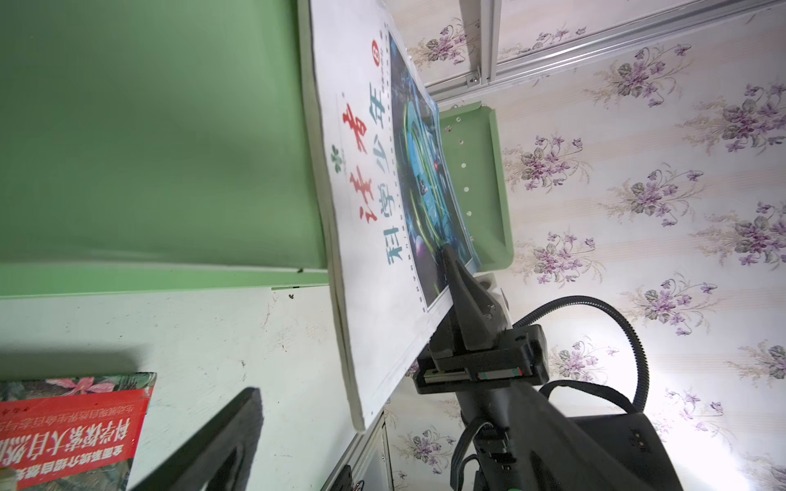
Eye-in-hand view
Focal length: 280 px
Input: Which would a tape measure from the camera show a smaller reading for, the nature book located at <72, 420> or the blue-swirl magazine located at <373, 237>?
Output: the blue-swirl magazine
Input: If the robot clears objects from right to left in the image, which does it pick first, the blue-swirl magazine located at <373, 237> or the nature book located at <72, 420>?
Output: the blue-swirl magazine
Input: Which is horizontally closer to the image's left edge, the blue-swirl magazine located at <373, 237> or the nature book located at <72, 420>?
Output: the nature book
